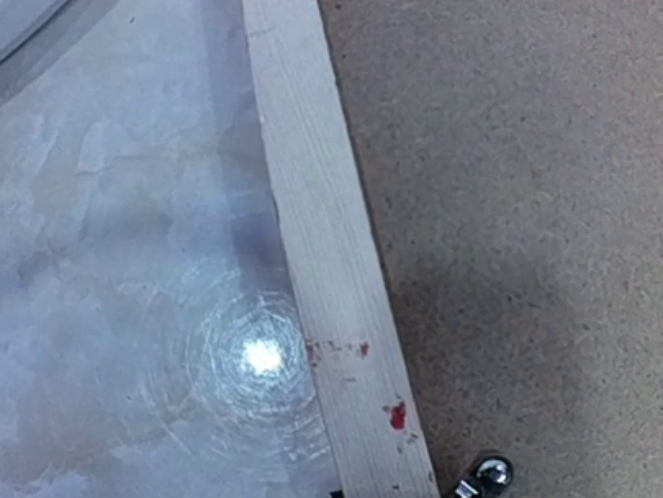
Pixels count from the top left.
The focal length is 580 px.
The direct distance between the surface at (292, 67) and the surface at (94, 349) works out to 7.2 cm.
The surface at (292, 67) appears at a camera distance of 11.3 cm.
The camera sees the surface at (424, 425) at a depth of 10.3 cm.
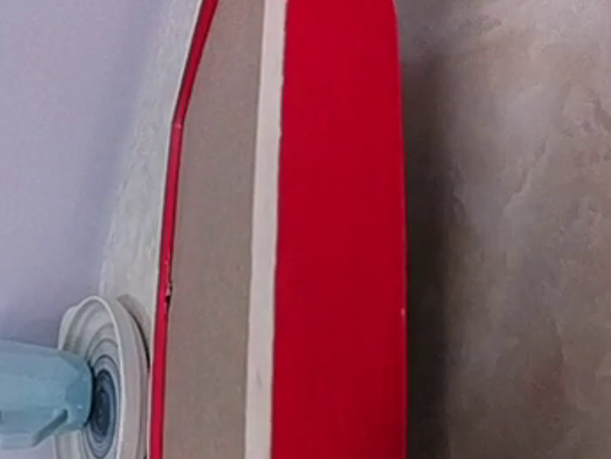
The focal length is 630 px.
The direct distance between the surface at (54, 68) and the surface at (576, 323) works out to 51.2 cm.
The surface at (54, 68) appears at a camera distance of 54.3 cm.
The camera sees the surface at (576, 323) at a depth of 18.9 cm.
